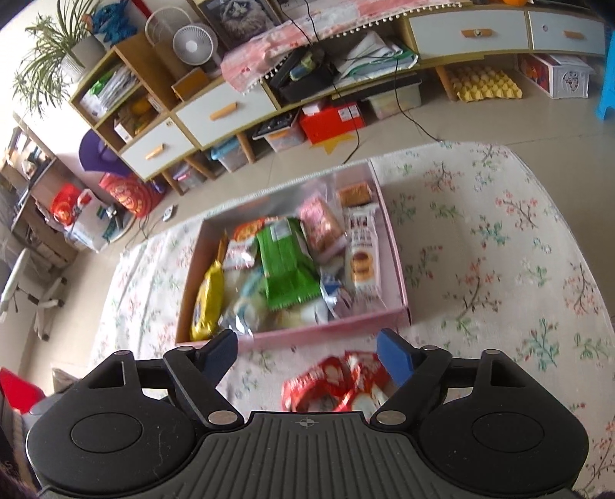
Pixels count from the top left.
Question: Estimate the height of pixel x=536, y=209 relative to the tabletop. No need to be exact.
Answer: approx. 0 cm

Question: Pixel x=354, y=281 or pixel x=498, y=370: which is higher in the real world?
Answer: pixel x=498, y=370

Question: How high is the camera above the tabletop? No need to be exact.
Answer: approx. 25 cm

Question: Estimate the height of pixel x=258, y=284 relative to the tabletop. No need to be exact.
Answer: approx. 3 cm

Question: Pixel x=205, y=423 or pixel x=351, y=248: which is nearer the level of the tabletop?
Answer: pixel x=351, y=248

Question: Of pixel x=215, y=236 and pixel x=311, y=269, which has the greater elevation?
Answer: pixel x=311, y=269

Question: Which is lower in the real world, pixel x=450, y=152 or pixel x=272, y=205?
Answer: pixel x=450, y=152

